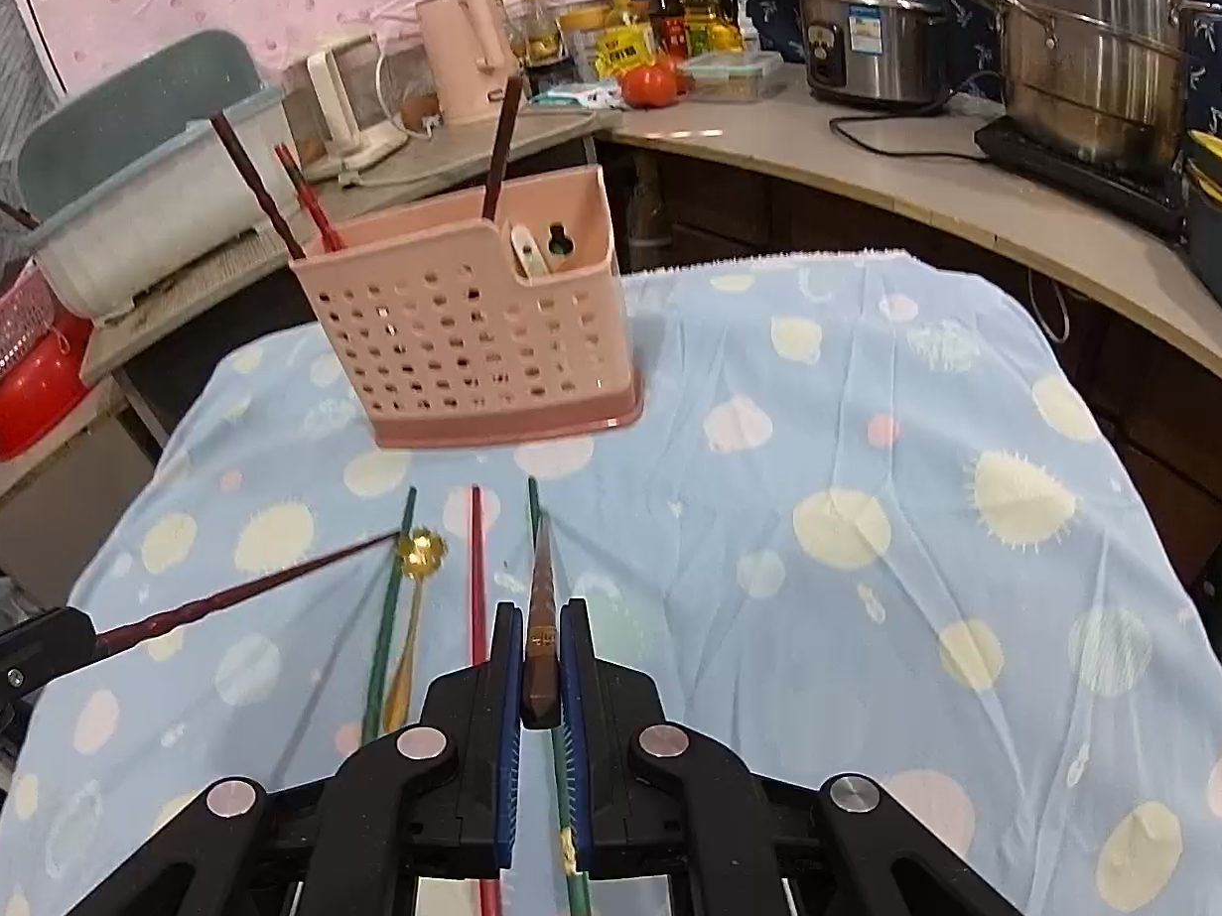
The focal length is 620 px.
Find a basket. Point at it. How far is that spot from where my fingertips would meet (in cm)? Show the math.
Where the fingertips would meet: at (548, 642), depth ≈ 12.9 cm
Basket: at (453, 348), depth ≈ 35.0 cm
Ahead = object depth - fingertip depth = 35.0 - 12.9 = 22.1 cm
Right of the fingertips ≈ -5.4 cm
Down from the fingertips ≈ -10.8 cm
Total distance = √(ahead² + right² + down²) = √(22.1² + (-5.4)² + (-10.8)²) = 25.2 cm
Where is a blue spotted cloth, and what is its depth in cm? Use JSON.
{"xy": [867, 541], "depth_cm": 27.0}
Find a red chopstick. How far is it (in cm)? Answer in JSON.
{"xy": [475, 523], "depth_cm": 34.5}
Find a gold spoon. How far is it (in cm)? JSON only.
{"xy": [420, 550], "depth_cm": 33.0}
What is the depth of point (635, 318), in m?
0.42
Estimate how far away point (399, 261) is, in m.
0.31
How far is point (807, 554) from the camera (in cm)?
27.6
